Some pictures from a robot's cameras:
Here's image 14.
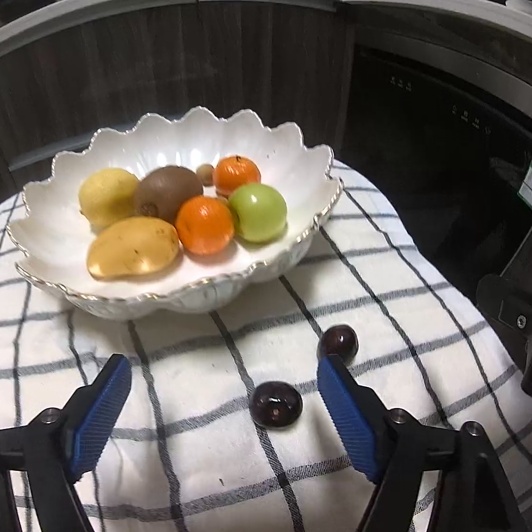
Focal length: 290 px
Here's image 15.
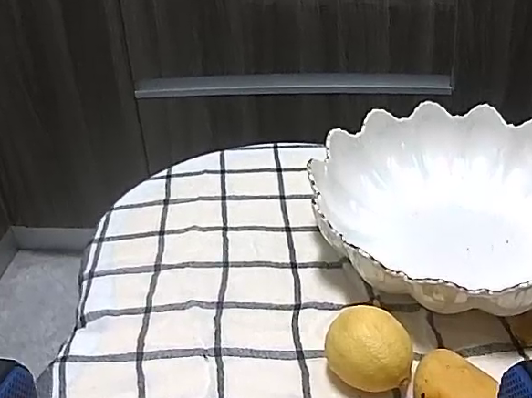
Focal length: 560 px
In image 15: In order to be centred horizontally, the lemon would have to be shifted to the left.
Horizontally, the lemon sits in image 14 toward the left.
